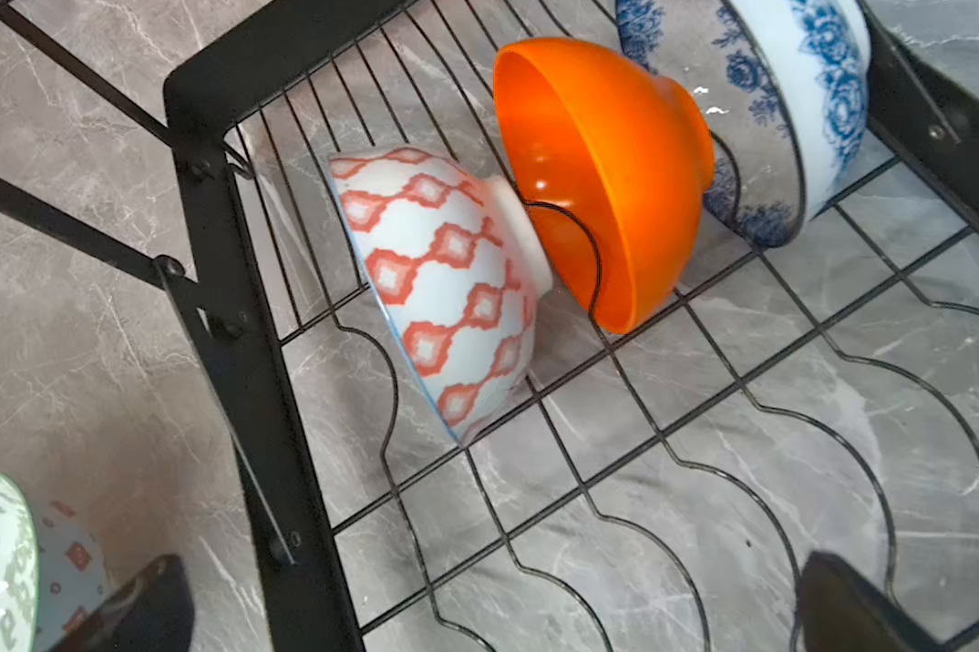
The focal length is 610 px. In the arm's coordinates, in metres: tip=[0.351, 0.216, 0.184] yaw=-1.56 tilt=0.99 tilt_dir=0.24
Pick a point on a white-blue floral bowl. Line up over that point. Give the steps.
White-blue floral bowl: at (736, 18)
Going straight down, the gripper lands at: (632, 578)
Error right in the image ≈ 0.063 m
Error up in the image ≈ 0.139 m
Image right, in the arm's axes = (cos(yaw), sin(yaw)) = (cos(-1.56), sin(-1.56)) = (0.011, -1.000)
Image up, in the arm's axes = (-sin(yaw), cos(yaw)) = (1.000, 0.011)
Move = error right × image right + error up × image up = 0.063 × (0.011, -1.000) + 0.139 × (1.000, 0.011) = (0.140, -0.061) m
Goal = tip + move = (0.351, 0.216) + (0.140, -0.061) = (0.491, 0.155) m
Length of the move = √(0.140² + (-0.061)²) = 0.153 m
Lined up already (within 0.02 m)? 0.153 ≥ 0.02, so no
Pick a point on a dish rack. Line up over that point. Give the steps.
Dish rack: at (559, 591)
Going straight down, the gripper lands at: (632, 578)
Error right in the image ≈ -0.029 m
Error up in the image ≈ -0.004 m
Image right, in the arm's axes = (cos(yaw), sin(yaw)) = (cos(-1.56), sin(-1.56)) = (0.011, -1.000)
Image up, in the arm's axes = (-sin(yaw), cos(yaw)) = (1.000, 0.011)
Move = error right × image right + error up × image up = -0.029 × (0.011, -1.000) + (-0.004) × (1.000, 0.011) = (-0.004, 0.029) m
Goal = tip + move = (0.351, 0.216) + (-0.004, 0.029) = (0.347, 0.245) m
Length of the move = √((-0.004)² + 0.029²) = 0.029 m
Lined up already (within 0.02 m)? 0.029 ≥ 0.02, so no
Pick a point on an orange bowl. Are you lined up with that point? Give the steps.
Orange bowl: at (608, 140)
Going straight down, the gripper lands at: (632, 578)
Error right in the image ≈ 0.020 m (measured parallel to the ground, though from here the point appears left of the landing spot)
Error up in the image ≈ 0.113 m
Image right, in the arm's axes = (cos(yaw), sin(yaw)) = (cos(-1.56), sin(-1.56)) = (0.011, -1.000)
Image up, in the arm's axes = (-sin(yaw), cos(yaw)) = (1.000, 0.011)
Move = error right × image right + error up × image up = 0.020 × (0.011, -1.000) + 0.113 × (1.000, 0.011) = (0.113, -0.019) m
Goal = tip + move = (0.351, 0.216) + (0.113, -0.019) = (0.464, 0.197) m
Length of the move = √(0.113² + (-0.019)²) = 0.115 m
Lined up (within 0.02 m)? 0.115 ≥ 0.02, so no
